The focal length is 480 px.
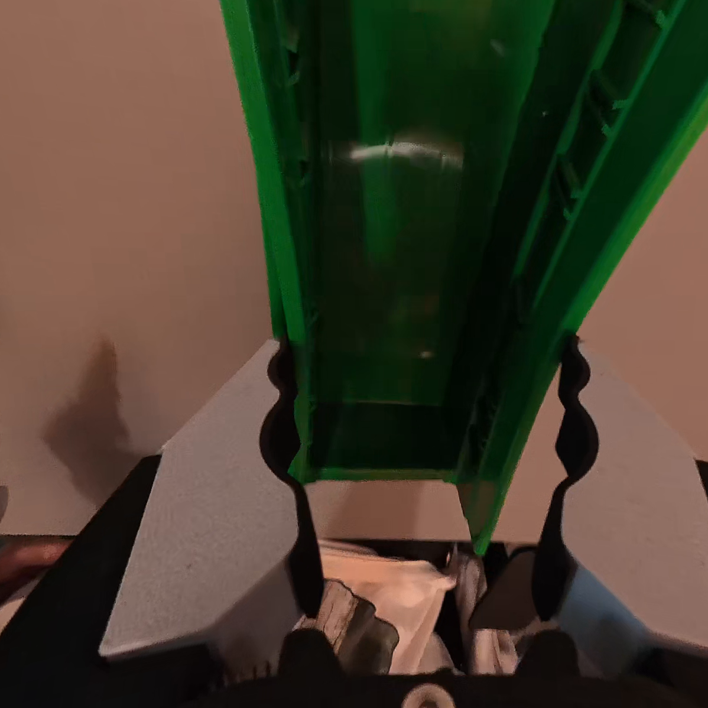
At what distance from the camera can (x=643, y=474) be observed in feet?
0.248

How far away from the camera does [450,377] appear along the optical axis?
238 millimetres

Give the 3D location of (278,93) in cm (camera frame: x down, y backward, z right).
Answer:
(-5.7, -11.3, -1.5)

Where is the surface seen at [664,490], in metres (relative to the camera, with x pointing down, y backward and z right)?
(0.023, -0.072, 0.053)

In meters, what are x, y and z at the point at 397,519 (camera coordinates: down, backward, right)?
(0.161, -0.448, 0.047)

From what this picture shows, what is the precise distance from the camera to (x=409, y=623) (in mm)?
592

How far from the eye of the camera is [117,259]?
0.289 m

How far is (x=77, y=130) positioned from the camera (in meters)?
0.249

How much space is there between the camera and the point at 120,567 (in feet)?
0.238

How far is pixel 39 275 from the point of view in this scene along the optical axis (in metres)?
0.297

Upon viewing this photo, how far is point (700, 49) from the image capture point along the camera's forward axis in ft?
0.290

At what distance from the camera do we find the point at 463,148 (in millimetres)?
177
